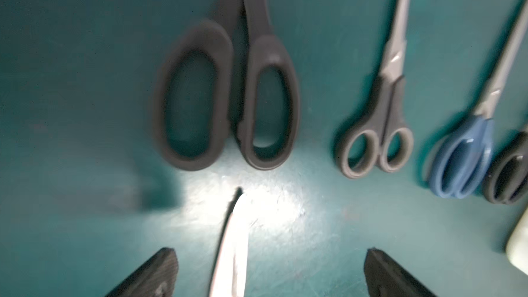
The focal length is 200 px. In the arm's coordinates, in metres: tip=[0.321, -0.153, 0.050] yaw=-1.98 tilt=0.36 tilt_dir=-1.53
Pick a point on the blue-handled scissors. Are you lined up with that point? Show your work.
Blue-handled scissors: pixel (463, 156)
Going straight down, the gripper lands at: (252, 212)
Offset right in the image ≈ 0.181 m
Offset up in the image ≈ 0.020 m
Image right, in the arm's axes = (cos(yaw), sin(yaw)) = (cos(-1.98), sin(-1.98)) = (-0.398, -0.917)
Image up, in the arm's axes = (-sin(yaw), cos(yaw)) = (0.917, -0.398)
Move = offset right * image right + offset up * image up = 0.181 * (-0.398, -0.917) + 0.020 * (0.917, -0.398) = (-0.054, -0.174) m
Goal = tip + move = (0.321, -0.153) + (-0.054, -0.174) = (0.267, -0.327) m
Length of the move = sqrt((-0.054)^2 + (-0.174)^2) = 0.182 m
Lined up (within 0.02 m)? 0.182 >= 0.02, so no
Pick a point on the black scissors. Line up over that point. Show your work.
Black scissors: pixel (208, 38)
Going straight down, the gripper lands at: (252, 212)
Offset right in the image ≈ -0.019 m
Offset up in the image ≈ 0.094 m
Image right, in the arm's axes = (cos(yaw), sin(yaw)) = (cos(-1.98), sin(-1.98)) = (-0.398, -0.917)
Image up, in the arm's axes = (-sin(yaw), cos(yaw)) = (0.917, -0.398)
Move = offset right * image right + offset up * image up = -0.019 * (-0.398, -0.917) + 0.094 * (0.917, -0.398) = (0.094, -0.020) m
Goal = tip + move = (0.321, -0.153) + (0.094, -0.020) = (0.415, -0.173) m
Length of the move = sqrt(0.094^2 + (-0.020)^2) = 0.096 m
Lined up already (within 0.02 m)? 0.096 >= 0.02, so no
